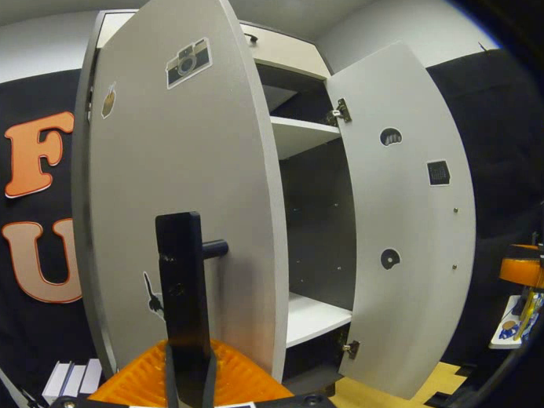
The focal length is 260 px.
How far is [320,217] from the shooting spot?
18.2 cm

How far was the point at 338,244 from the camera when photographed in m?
0.168

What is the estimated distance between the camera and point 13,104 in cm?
12.6

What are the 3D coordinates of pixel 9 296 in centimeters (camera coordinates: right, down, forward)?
(-22.4, 9.7, 11.5)

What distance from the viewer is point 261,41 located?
5.33 inches

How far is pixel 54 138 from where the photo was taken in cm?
15.7

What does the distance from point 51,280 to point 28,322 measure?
61mm

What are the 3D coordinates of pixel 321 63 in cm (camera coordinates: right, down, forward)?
(4.6, -11.5, 15.9)

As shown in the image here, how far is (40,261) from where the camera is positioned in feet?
0.459

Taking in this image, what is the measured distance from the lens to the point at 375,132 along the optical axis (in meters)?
0.133

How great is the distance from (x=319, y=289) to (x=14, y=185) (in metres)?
0.279

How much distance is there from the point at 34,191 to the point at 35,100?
110 millimetres

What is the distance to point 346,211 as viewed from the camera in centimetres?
16.1

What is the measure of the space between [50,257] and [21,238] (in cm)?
3.5

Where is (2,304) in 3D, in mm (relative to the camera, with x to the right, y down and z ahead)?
(-231, 105, 107)

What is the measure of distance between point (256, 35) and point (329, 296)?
21.1cm

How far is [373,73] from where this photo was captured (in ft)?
0.413

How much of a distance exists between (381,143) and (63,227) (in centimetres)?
24.7
